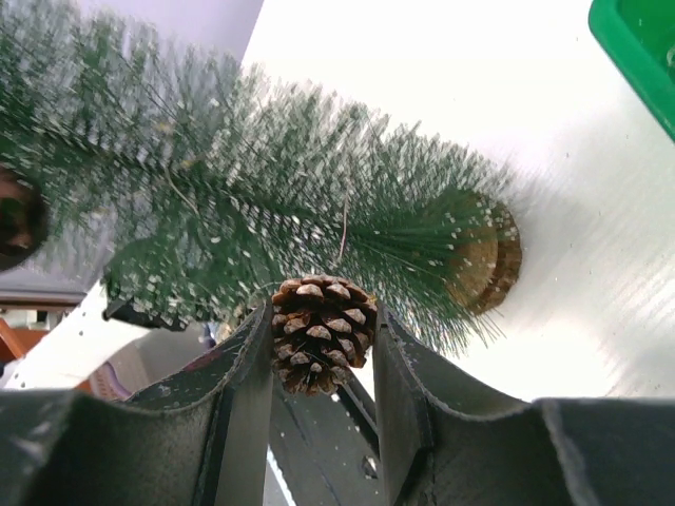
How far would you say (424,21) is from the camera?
0.341 m

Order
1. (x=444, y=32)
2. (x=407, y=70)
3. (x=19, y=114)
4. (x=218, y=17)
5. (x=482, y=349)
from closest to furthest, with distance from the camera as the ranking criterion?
(x=19, y=114) → (x=482, y=349) → (x=444, y=32) → (x=407, y=70) → (x=218, y=17)

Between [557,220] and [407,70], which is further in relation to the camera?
[407,70]

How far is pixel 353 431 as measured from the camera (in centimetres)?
35.1

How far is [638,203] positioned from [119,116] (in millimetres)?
252

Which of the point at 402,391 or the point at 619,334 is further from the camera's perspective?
the point at 619,334

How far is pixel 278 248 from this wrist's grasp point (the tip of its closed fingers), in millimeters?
52

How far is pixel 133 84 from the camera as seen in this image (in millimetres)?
154

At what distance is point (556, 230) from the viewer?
24.8 cm

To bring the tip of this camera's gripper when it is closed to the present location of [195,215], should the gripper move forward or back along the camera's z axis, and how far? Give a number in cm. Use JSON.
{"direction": "forward", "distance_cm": 2.5}

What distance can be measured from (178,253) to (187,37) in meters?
0.548

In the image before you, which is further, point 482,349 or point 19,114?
point 482,349

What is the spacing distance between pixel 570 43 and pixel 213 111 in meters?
0.224

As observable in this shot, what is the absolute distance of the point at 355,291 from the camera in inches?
5.29

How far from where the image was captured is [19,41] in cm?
14.1

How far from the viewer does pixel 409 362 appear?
0.092 m

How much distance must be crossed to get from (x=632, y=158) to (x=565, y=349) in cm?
11.2

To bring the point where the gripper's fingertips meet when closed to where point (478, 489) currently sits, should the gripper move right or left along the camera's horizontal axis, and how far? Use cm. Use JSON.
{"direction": "right", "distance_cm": 2.1}

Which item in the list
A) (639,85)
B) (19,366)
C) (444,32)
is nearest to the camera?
(639,85)

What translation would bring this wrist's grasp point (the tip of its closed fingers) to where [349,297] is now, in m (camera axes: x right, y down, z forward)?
(0.008, -0.007, -0.015)

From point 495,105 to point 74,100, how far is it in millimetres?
252

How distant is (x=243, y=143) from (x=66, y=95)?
6.5cm

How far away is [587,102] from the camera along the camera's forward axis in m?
0.241

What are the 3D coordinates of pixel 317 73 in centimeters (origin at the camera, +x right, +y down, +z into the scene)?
(-2.1, -19.9, 44.6)

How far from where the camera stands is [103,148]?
156 millimetres

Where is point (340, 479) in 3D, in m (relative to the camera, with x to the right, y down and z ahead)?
(0.002, 0.192, 0.353)

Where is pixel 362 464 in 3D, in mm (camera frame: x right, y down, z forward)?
(21, 172, 340)
